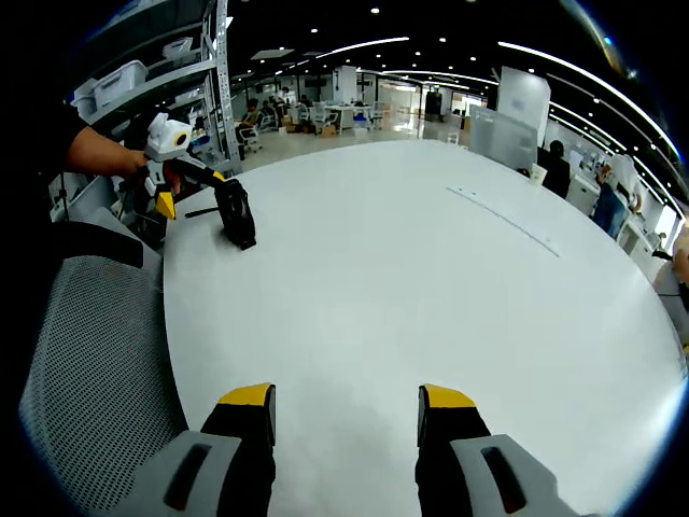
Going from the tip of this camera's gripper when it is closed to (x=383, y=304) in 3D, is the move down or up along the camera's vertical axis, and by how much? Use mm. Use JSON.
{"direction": "up", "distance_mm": 30}

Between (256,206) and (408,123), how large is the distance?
216.45 inches

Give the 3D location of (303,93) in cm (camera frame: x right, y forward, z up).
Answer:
(-110.0, 431.0, 452.4)

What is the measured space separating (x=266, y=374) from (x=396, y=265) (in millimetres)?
189

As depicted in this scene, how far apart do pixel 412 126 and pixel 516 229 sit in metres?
5.295

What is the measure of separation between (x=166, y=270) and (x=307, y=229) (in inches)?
9.41

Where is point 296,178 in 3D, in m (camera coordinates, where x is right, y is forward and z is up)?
(-0.113, 0.472, 0.215)

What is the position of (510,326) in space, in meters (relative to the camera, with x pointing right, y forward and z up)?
(0.184, 0.204, -0.060)

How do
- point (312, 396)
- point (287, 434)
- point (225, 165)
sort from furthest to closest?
point (225, 165), point (312, 396), point (287, 434)

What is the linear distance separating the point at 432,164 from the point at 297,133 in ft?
15.349

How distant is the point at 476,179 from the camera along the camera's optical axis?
501mm

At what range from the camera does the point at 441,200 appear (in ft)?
1.298

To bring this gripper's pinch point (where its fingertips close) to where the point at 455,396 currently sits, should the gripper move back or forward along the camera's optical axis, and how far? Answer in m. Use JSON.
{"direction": "back", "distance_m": 0.044}

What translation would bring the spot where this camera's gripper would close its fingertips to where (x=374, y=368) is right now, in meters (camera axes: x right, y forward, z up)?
(0.019, 0.058, -0.020)

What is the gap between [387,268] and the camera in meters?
0.268

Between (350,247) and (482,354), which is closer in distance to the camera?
(482,354)

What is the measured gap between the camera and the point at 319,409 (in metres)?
0.159

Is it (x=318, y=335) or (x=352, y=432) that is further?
(x=318, y=335)

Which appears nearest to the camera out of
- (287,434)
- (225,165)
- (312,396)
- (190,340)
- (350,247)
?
(287,434)

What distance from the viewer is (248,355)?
19.1 centimetres

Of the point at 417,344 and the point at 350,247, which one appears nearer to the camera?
the point at 417,344

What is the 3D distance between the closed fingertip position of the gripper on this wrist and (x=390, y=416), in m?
0.066

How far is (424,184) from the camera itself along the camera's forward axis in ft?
1.464

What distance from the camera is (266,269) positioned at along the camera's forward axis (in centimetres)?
27.1

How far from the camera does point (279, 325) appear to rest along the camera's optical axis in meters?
0.215

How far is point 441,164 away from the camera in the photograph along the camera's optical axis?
56.8 cm

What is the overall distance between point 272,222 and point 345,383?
271mm
